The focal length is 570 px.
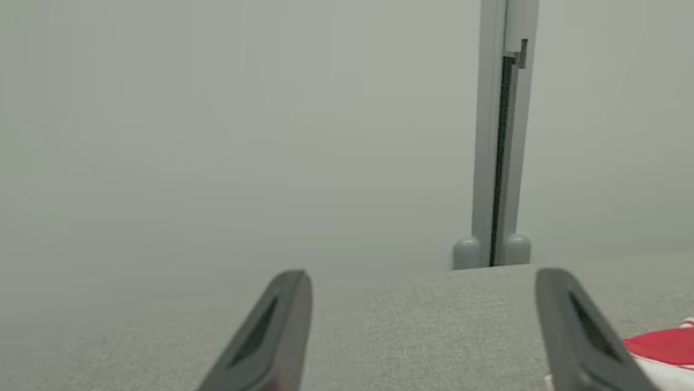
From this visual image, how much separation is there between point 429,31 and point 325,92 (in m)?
0.143

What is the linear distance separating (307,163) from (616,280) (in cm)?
42.3

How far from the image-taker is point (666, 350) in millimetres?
267

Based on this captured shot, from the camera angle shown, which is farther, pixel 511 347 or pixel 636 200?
pixel 636 200

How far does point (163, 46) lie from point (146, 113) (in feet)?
0.261

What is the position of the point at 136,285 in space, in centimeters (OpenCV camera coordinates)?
(-27.2, 12.0, 78.3)

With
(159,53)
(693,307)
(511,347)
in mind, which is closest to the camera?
(511,347)

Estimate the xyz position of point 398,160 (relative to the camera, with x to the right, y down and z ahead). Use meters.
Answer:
(0.067, -0.043, 0.740)

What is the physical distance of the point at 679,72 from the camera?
2.300 feet

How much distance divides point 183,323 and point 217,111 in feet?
1.149

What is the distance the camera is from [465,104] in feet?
2.350

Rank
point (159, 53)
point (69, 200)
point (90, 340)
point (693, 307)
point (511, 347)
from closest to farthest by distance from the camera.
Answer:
point (511, 347)
point (693, 307)
point (90, 340)
point (159, 53)
point (69, 200)

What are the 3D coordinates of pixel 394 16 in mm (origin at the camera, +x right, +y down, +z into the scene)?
(57, -205, 675)

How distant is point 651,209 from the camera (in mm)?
776

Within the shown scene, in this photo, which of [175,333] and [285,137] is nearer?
[175,333]

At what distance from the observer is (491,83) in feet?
2.329

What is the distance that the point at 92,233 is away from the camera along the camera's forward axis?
753mm

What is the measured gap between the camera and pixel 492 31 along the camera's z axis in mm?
687

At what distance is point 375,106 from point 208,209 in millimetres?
246

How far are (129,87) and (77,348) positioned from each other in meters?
0.378

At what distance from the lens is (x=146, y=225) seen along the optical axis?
75.3 centimetres

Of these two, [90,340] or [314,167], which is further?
[314,167]

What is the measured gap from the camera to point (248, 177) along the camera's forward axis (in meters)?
0.737
